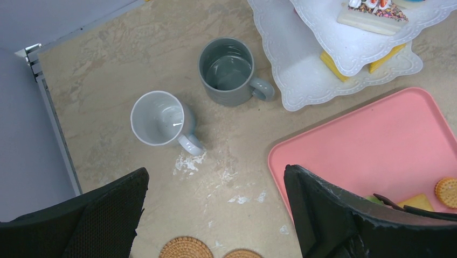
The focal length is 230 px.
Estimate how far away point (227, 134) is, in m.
0.435
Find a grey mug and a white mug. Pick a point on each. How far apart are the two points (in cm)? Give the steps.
Grey mug: pixel (232, 71), depth ~ 43.3 cm
White mug: pixel (162, 118), depth ~ 44.2 cm
Offset in the image plane ~ 16.0 cm
Depth offset = 44.2 - 43.3 = 0.9 cm
Straight-line distance = sqrt(offset in the image plane**2 + depth offset**2) = sqrt(16.0**2 + 0.9**2) = 16.0 cm
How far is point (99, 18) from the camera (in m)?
0.487
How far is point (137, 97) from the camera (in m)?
0.458
